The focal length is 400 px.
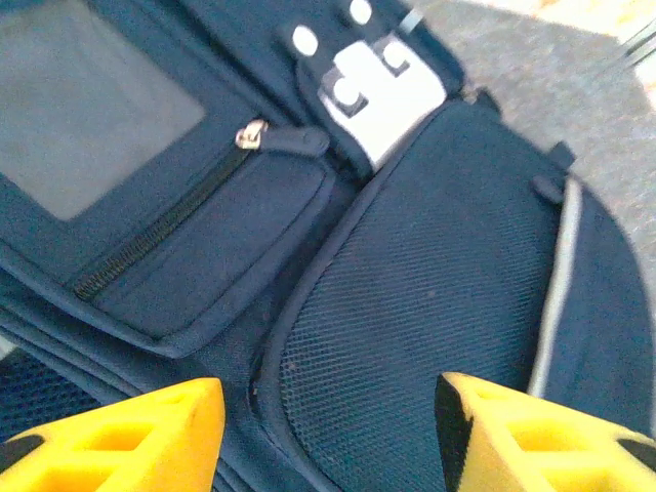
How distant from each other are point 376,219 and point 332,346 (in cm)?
6.1

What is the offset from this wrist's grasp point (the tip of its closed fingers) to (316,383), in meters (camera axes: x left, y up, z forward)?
(0.004, -0.012, 0.045)

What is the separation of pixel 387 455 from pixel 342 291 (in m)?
0.060

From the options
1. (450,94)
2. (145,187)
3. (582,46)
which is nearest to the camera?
(145,187)

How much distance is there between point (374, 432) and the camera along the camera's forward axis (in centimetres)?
14.1

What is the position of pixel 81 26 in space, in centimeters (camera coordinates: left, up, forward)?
(10.5, 9.6, 17.4)

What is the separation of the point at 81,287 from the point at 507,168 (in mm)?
217

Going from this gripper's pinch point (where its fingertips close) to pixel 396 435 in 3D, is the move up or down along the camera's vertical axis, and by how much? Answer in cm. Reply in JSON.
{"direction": "down", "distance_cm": 3.3}

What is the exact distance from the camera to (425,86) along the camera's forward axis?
0.787 feet

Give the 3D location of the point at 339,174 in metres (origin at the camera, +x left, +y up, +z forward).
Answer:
(-0.008, 0.036, 0.199)

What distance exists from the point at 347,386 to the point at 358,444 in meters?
0.019

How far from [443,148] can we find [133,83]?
0.153 m

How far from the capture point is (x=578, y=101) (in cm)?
46.5

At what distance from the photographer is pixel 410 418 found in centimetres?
14.7

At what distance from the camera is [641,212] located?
17.12 inches

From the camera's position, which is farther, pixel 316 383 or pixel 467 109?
pixel 467 109

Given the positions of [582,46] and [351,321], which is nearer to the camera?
[351,321]

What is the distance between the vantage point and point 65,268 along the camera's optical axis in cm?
13.9

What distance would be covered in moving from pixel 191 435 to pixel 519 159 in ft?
0.758

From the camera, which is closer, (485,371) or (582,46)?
(485,371)

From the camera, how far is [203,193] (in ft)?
0.545

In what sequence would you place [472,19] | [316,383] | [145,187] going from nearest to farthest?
[316,383]
[145,187]
[472,19]

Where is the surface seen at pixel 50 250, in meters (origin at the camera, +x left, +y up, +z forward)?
(0.095, -0.001, 0.139)

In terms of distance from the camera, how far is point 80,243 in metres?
0.144

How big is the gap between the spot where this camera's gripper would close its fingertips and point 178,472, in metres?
0.036

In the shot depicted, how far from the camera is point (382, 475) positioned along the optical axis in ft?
0.450

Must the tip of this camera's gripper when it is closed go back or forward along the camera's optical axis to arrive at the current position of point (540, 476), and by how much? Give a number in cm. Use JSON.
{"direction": "back", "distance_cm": 3.9}
